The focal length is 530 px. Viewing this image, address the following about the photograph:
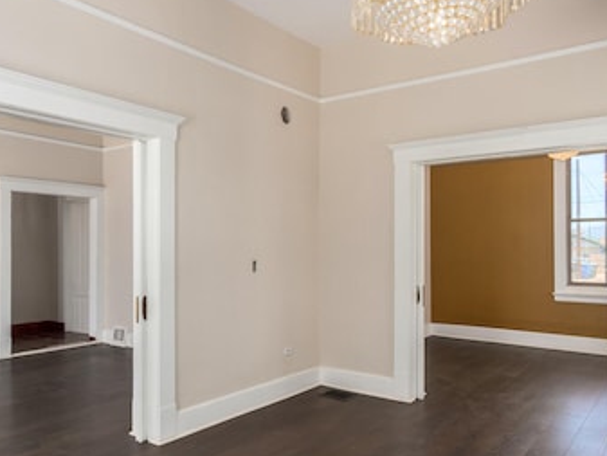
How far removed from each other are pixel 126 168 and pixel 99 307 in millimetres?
1975

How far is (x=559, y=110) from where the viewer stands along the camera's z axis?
4.05 m

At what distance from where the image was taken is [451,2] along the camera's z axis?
241 cm

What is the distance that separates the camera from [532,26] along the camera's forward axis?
418 centimetres

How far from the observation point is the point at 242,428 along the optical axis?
393 centimetres

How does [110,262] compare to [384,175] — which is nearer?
[384,175]

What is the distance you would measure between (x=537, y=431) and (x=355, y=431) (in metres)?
1.33

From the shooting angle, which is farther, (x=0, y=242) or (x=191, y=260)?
(x=0, y=242)

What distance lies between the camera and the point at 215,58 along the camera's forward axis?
4170 mm

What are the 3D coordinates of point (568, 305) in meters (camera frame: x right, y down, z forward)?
(3.42, 1.01, 7.00)

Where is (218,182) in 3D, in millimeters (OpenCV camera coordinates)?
(-674, -351, 4175)

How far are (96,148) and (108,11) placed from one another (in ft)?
14.4

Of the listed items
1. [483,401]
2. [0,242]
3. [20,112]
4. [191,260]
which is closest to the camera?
[20,112]

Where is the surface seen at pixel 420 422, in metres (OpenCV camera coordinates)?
(0.90, 1.51, 4.11)

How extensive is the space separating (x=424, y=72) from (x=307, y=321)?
8.16 ft

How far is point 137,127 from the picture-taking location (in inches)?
139

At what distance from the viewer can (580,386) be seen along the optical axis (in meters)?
5.16

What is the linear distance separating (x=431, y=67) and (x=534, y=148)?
1140 millimetres

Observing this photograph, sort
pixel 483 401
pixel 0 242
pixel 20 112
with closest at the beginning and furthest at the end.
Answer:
1. pixel 20 112
2. pixel 483 401
3. pixel 0 242

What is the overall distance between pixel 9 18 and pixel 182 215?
63.7 inches

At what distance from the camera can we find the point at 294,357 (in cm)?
489

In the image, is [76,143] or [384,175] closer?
[384,175]

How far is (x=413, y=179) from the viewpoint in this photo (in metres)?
4.70
